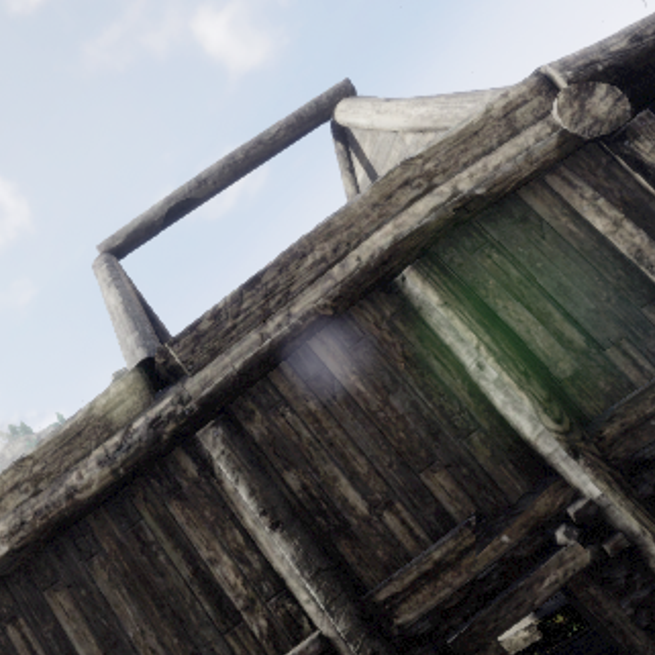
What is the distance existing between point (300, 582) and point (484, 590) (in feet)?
5.12

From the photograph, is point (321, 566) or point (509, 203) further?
point (509, 203)

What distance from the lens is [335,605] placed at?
5.50 metres

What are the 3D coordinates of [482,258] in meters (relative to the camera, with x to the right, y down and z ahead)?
(1.35, -0.61, 6.41)

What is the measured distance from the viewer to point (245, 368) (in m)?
5.99

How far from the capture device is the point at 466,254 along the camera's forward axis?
640cm

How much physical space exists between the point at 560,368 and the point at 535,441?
2.21ft

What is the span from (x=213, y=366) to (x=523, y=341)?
276 cm

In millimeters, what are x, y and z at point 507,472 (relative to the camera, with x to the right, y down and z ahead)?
(1512, 1290, 6038)

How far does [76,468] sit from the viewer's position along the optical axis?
573cm

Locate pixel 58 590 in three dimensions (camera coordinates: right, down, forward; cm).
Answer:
(-248, 244, 553)

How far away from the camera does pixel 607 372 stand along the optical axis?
6.24 metres

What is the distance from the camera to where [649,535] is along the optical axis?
5.85m

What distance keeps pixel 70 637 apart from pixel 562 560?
433cm

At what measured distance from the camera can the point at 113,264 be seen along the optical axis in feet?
33.6

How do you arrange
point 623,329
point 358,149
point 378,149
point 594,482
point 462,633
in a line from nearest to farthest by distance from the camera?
point 462,633 < point 594,482 < point 623,329 < point 378,149 < point 358,149

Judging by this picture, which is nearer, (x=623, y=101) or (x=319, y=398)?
(x=319, y=398)

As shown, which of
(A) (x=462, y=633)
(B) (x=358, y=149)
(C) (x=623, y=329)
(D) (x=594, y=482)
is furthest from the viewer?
(B) (x=358, y=149)

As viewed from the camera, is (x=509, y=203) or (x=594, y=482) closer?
(x=594, y=482)

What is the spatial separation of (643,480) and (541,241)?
7.35 feet

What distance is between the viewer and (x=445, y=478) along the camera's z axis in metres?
5.97

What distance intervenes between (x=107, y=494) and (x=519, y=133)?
16.7 ft

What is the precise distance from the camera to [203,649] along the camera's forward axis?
216 inches
